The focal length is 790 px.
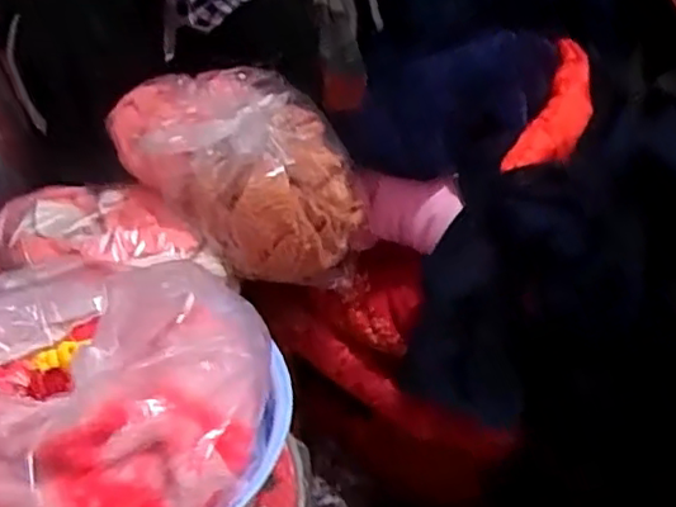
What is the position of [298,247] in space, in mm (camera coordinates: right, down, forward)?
(-37, -5, 755)

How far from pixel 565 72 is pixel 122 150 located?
41.4 centimetres

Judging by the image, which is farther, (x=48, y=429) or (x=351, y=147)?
(x=351, y=147)

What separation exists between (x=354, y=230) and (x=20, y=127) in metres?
0.511

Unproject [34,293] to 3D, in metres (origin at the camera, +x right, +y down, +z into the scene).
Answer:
(-0.230, 0.030, 0.611)

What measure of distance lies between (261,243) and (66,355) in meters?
0.222

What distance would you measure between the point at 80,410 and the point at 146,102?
0.346 meters

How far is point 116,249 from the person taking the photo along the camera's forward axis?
72.0cm

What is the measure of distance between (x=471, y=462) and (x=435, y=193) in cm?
38.0

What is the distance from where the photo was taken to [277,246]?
0.745 metres

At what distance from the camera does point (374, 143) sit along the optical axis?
958mm

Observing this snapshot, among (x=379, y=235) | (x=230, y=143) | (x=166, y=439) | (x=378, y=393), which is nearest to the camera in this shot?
(x=166, y=439)

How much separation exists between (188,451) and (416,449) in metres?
0.568

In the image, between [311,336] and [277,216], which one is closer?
[277,216]

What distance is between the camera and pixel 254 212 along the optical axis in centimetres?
72.8

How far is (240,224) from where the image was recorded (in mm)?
734

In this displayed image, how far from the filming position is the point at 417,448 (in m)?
1.018

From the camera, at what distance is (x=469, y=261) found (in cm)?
80.4

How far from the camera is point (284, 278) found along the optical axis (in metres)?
0.794

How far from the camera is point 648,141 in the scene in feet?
2.345

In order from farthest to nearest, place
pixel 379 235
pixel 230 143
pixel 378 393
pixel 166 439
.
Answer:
pixel 378 393 → pixel 379 235 → pixel 230 143 → pixel 166 439

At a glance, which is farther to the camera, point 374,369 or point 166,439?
point 374,369

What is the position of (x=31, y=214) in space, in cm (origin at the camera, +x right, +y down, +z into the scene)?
(-27.3, -3.4, 71.6)
